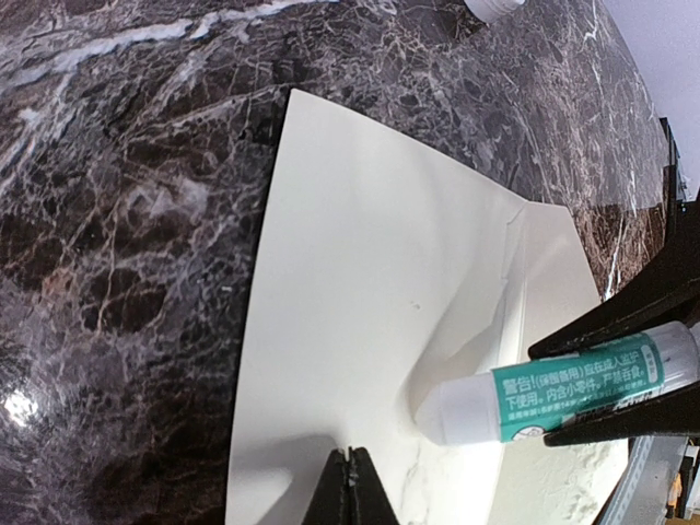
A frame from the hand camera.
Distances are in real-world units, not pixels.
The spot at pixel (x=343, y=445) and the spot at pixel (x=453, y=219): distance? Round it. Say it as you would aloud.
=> Three inches.
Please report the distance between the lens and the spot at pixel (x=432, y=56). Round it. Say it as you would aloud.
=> Five inches.
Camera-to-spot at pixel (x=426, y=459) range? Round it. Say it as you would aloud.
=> Four inches.
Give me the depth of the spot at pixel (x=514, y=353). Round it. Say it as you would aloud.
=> Five inches.
